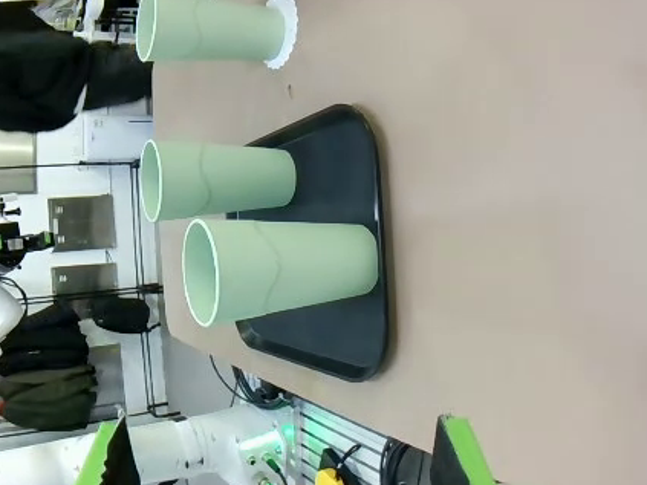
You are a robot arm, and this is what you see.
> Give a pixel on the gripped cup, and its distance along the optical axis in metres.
I can't tell, because I don't see any gripped cup.
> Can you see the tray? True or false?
true
